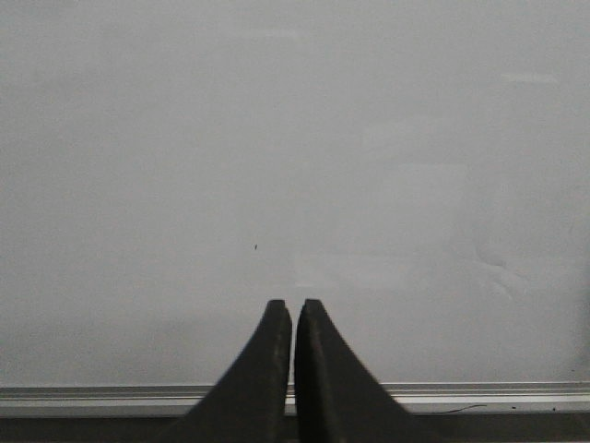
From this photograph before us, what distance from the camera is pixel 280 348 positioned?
0.087m

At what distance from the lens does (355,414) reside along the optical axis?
0.068m

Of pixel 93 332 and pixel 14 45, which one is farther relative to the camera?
pixel 93 332

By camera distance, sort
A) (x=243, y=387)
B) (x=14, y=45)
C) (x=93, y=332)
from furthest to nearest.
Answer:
(x=93, y=332) > (x=14, y=45) > (x=243, y=387)

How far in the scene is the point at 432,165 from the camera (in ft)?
0.772

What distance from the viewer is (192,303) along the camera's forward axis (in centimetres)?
25.5

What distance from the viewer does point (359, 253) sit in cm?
24.9

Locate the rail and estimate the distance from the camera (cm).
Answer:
(479, 396), 28.2 cm

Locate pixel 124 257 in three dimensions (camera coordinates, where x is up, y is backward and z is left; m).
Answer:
(-0.029, -0.245, 0.092)

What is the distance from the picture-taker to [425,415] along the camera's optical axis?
0.285m

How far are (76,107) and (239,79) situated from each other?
80 mm

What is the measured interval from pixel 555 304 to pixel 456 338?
0.059 meters

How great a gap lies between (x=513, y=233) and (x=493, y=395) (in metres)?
0.107

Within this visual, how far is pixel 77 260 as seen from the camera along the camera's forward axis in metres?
0.245

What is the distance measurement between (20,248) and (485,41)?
0.257m

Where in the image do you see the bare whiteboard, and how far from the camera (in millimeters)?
(369, 138), 230 millimeters

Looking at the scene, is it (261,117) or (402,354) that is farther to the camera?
(402,354)

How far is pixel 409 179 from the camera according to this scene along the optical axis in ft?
0.778

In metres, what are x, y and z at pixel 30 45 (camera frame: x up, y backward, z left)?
(0.072, -0.210, 0.121)
